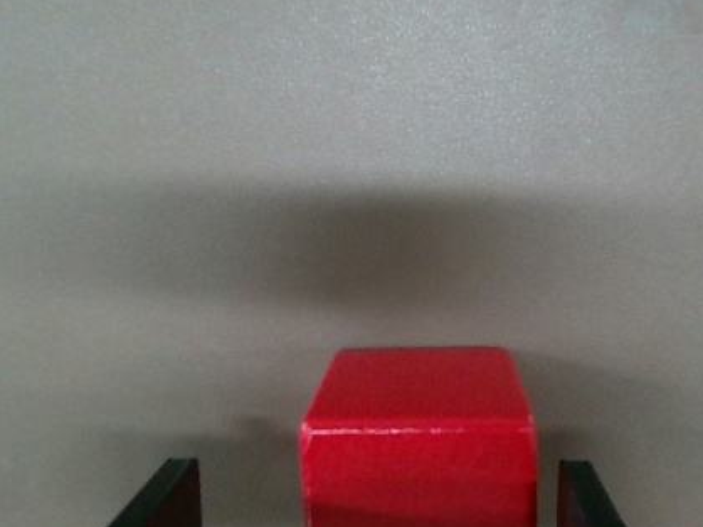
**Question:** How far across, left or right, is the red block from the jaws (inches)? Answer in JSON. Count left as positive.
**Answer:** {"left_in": -0.4}

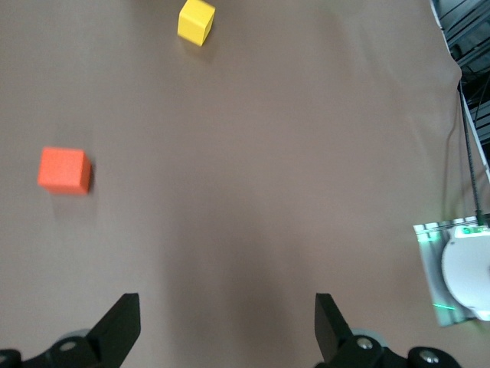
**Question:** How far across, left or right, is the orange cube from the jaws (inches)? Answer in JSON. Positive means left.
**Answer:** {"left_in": 9.1}

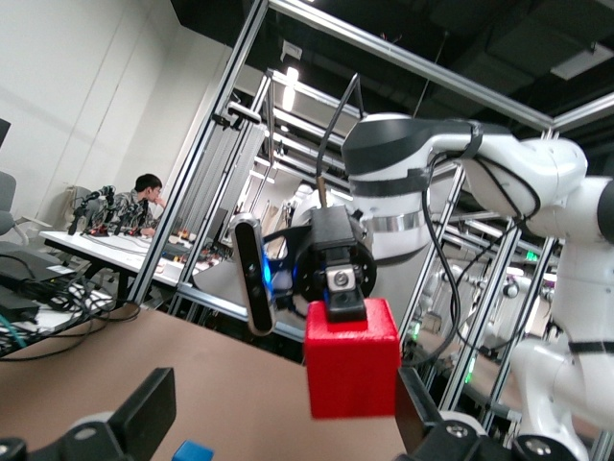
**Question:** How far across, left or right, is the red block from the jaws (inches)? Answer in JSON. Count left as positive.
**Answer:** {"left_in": -1.4}

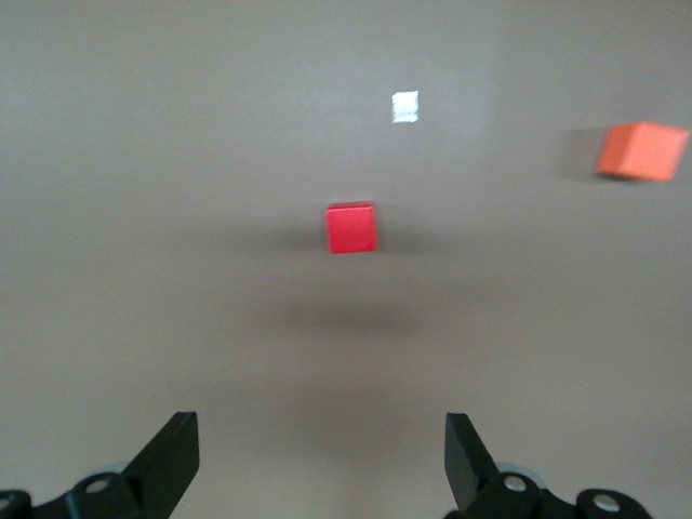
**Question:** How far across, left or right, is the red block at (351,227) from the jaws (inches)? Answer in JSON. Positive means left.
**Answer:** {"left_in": -0.5}

